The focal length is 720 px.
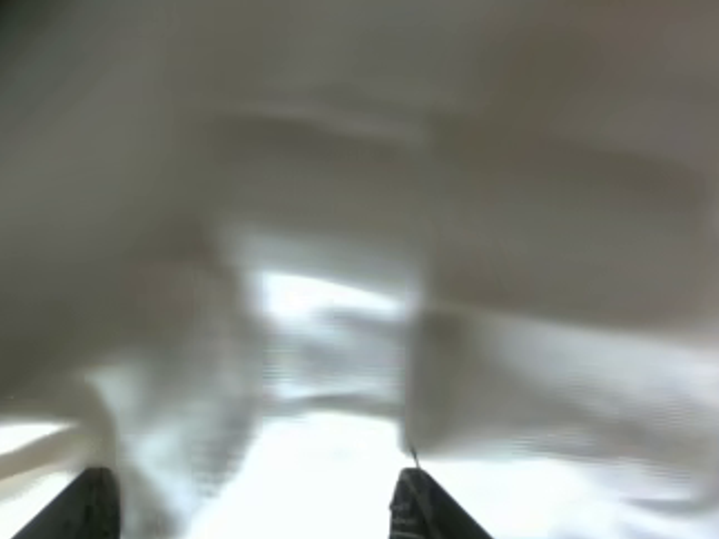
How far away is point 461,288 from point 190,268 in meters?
0.039

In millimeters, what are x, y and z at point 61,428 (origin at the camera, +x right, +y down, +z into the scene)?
(-46, 24, 105)

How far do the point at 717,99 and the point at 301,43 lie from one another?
55 mm

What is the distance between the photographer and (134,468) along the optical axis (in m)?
0.113

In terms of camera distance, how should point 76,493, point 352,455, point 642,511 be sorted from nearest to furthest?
1. point 76,493
2. point 352,455
3. point 642,511

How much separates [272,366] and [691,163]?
0.064 m

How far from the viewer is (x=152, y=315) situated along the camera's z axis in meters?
0.098

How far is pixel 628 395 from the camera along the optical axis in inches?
4.98

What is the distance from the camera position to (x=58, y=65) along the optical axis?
7.8 cm

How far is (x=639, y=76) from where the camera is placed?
3.76 inches

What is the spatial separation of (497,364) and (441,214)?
30 millimetres

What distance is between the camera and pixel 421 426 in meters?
0.121

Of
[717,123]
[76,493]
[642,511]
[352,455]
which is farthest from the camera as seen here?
[642,511]

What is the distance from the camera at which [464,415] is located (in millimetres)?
122

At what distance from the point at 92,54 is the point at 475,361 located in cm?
7.2

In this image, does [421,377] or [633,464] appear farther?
[633,464]

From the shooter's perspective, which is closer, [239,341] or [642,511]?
[239,341]

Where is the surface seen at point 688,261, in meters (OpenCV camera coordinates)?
(0.048, -0.001, 0.113)

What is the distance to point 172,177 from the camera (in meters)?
0.088

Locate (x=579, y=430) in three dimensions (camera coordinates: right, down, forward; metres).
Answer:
(0.037, 0.027, 0.129)

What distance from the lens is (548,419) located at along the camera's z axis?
12.6 cm

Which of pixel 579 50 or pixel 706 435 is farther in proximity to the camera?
pixel 706 435
